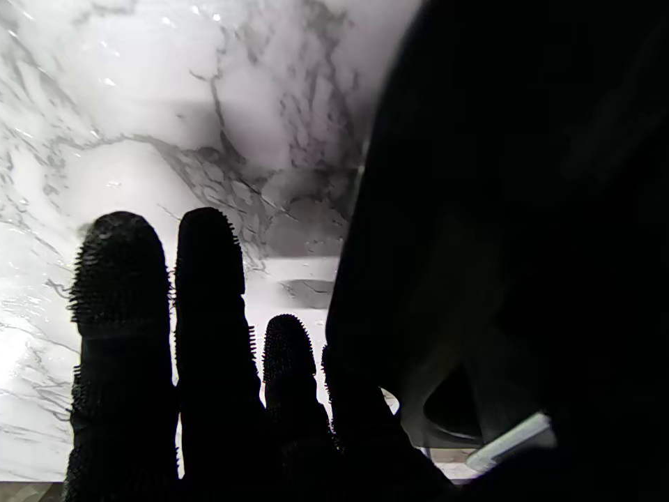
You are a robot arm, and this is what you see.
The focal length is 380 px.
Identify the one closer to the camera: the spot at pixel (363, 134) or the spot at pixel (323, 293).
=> The spot at pixel (363, 134) is closer.
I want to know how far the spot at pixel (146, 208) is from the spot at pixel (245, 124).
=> 2.0 inches or so.
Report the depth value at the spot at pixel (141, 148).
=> Looks like 4.5 inches.
